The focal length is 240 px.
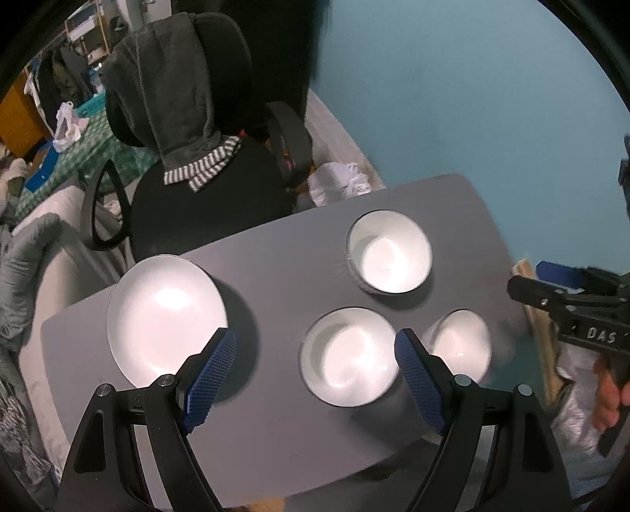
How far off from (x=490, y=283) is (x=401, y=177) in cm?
40.2

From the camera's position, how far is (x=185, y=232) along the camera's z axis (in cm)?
54.6

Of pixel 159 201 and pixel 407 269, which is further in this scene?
pixel 159 201

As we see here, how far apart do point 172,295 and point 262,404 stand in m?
0.177

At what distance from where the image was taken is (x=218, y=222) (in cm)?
56.4

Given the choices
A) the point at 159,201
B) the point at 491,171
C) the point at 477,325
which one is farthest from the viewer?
the point at 159,201

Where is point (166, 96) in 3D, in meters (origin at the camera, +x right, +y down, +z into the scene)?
(-0.395, -0.450, 0.436)

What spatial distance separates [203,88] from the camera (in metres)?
0.470

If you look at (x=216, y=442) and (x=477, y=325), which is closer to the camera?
(x=216, y=442)

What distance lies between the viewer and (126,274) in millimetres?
237

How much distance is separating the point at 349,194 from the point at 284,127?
1.119 feet

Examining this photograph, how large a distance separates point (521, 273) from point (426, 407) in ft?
1.388

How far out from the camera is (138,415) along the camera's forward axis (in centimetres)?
5.4

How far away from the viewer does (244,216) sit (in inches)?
22.62

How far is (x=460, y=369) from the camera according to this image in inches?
10.75

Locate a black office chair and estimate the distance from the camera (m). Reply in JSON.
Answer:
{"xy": [205, 205], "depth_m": 0.574}

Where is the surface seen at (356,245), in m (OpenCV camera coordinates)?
(0.056, -0.027, 0.319)

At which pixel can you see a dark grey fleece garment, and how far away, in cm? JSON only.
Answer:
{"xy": [173, 87], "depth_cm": 42.5}

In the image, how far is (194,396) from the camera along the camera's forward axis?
67 mm
